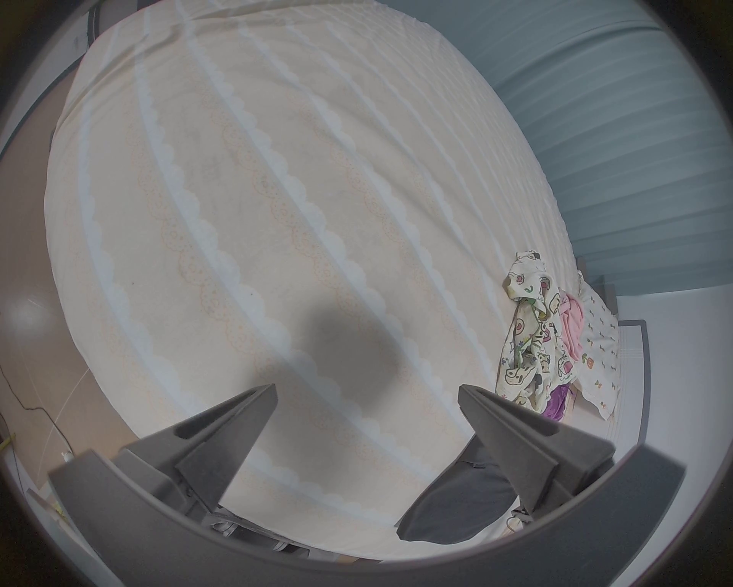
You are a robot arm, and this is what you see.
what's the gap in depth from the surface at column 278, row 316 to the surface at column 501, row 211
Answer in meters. 0.174
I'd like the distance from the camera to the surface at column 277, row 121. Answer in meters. 0.136
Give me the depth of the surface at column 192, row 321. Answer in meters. 0.103
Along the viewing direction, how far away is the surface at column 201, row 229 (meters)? 0.109
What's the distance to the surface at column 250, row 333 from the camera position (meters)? 0.121
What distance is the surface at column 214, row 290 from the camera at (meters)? 0.112
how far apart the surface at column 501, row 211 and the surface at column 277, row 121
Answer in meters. 0.370
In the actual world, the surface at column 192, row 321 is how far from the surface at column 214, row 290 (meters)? 0.026
